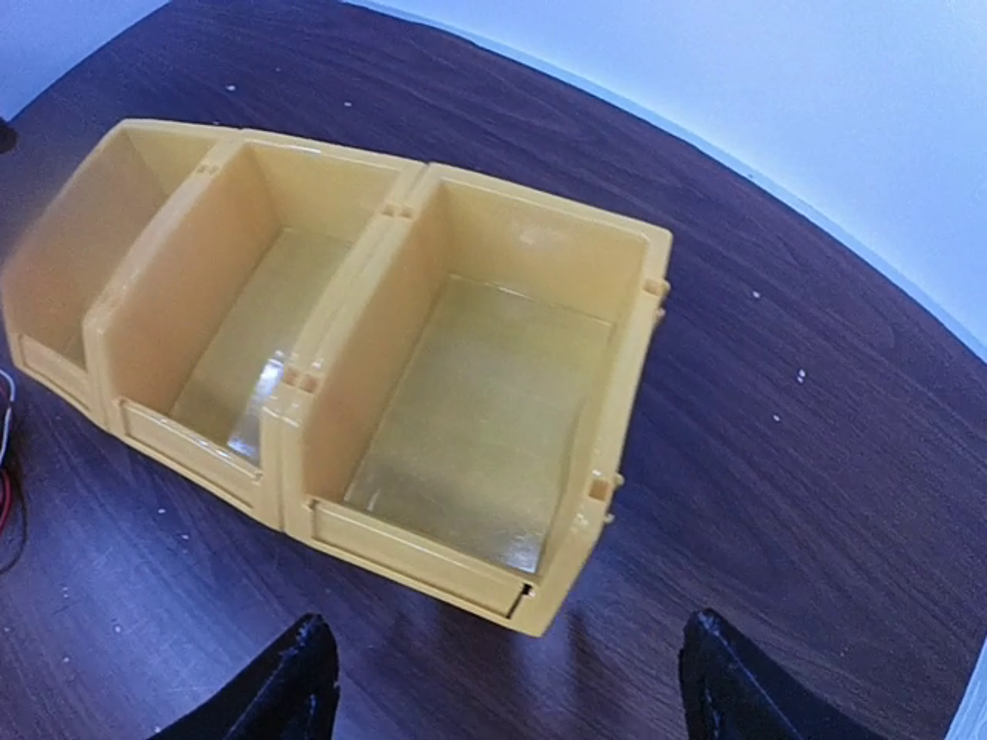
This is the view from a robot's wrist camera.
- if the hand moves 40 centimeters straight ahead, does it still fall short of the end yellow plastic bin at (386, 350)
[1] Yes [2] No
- [2]
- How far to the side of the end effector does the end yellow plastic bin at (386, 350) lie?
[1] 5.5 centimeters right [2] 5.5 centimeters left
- [2]
